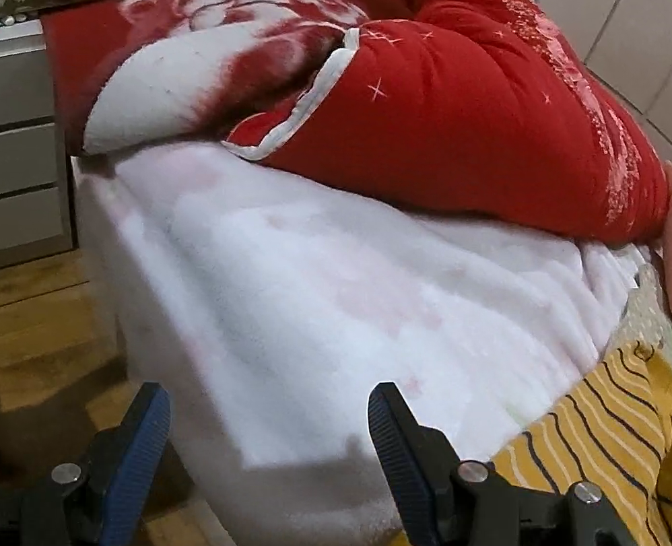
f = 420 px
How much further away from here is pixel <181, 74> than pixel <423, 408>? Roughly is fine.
approx. 7 cm
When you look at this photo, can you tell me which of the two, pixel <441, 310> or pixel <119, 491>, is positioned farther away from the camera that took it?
pixel <441, 310>
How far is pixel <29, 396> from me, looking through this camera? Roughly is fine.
approx. 55 cm
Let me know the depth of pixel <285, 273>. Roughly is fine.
approx. 25 cm
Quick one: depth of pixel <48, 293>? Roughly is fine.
approx. 69 cm
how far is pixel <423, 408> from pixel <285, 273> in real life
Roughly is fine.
approx. 11 cm
